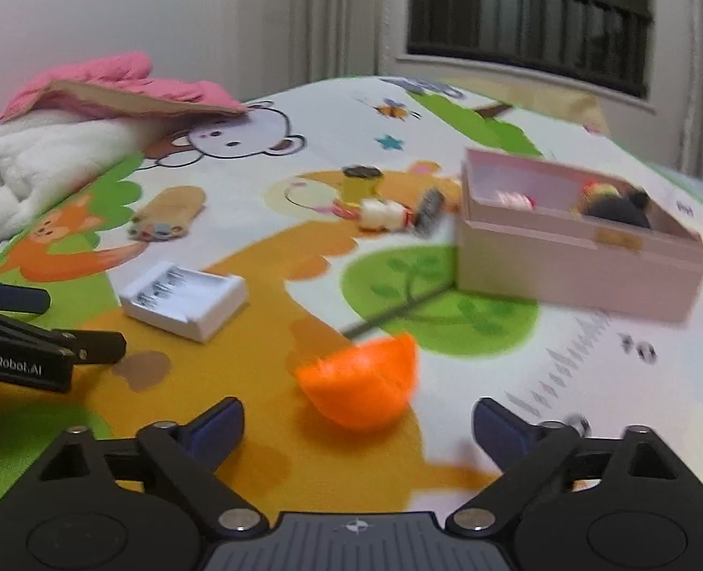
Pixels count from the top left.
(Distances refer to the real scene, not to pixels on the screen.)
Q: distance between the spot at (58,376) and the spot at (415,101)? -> 727 mm
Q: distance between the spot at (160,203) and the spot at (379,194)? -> 242 mm
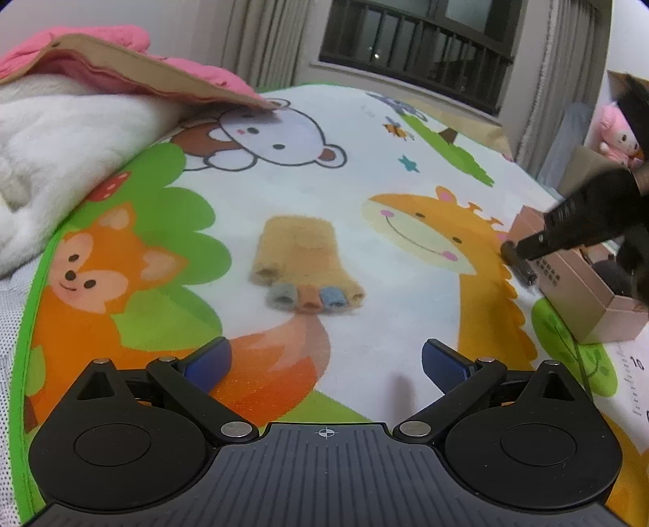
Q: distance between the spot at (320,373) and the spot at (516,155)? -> 2484 mm
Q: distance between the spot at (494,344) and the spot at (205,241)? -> 239 mm
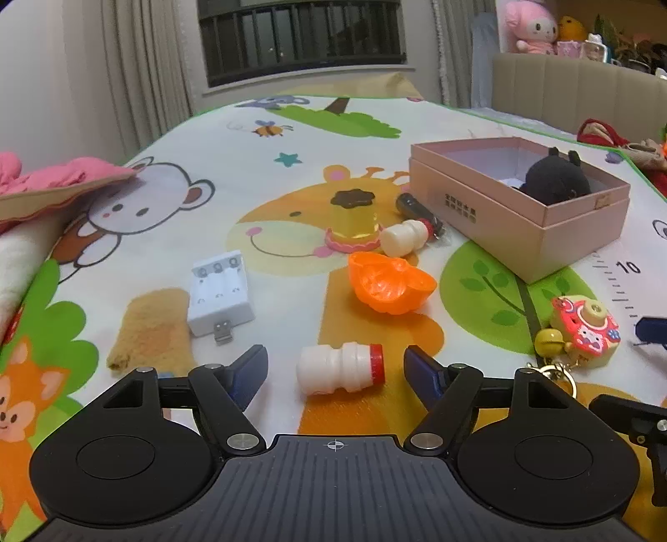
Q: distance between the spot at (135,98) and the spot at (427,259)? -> 2022 mm
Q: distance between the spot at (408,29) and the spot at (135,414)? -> 2457 mm
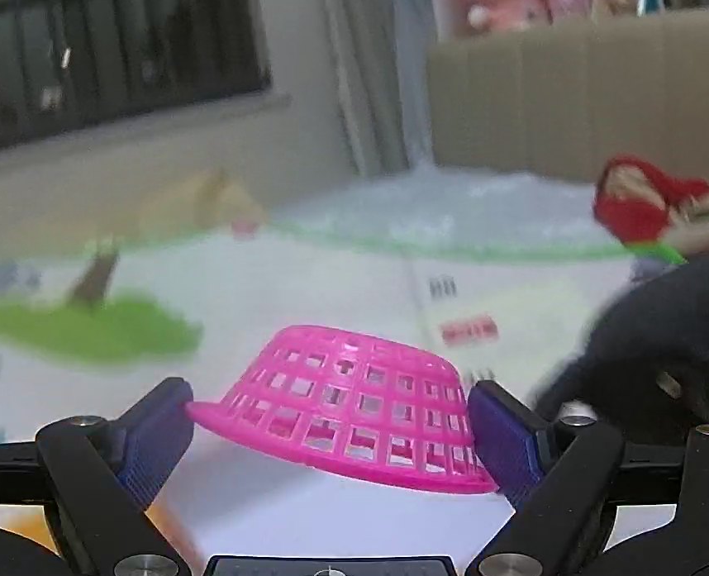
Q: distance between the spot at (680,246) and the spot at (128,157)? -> 1843 mm
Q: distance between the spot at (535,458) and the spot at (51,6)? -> 2270 mm
